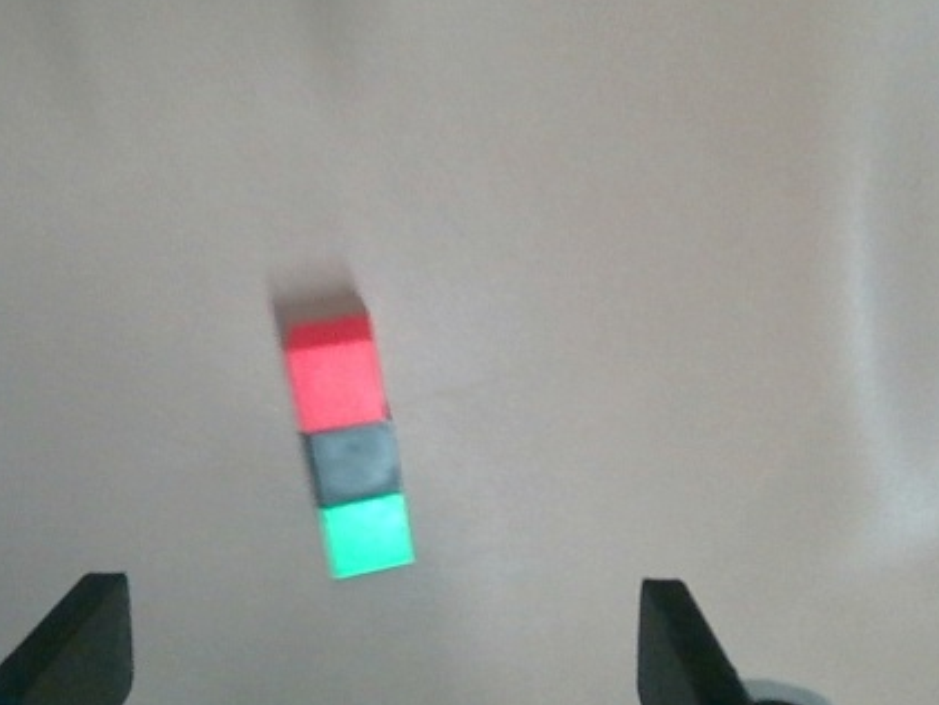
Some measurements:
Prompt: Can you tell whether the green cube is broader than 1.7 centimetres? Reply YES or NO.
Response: YES

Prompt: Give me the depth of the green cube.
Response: The camera is 40.0 centimetres from the green cube.

